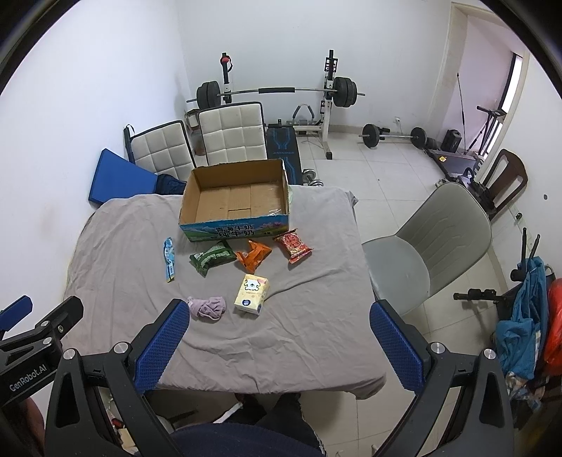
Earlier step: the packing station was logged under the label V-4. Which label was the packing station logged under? V-4
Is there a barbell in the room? Yes, there is.
Along the optical axis, what's the offset from the orange packet at <254, 259> to the barbell rack at <277, 90>? Round it. 1.03 m behind.
Which is farther from the spot the photo was taken from, the grey chair at <429, 253> or the open cardboard box at <235, 200>? I'd go with the grey chair.
Could you estimate how far the blue packet at <169, 258> is from the camera? Round it. It's about 0.63 m away.
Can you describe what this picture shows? A cloth-covered table holds a cardboard box and several small colourful items, with gripper jaws in the foreground and gym equipment and chairs around the room.
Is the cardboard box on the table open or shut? The cardboard box is open at the top.
What distance separates the red packet at <292, 245> from the camera? Round it. Somewhere near 0.63 m.
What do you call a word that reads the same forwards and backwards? A palindrome
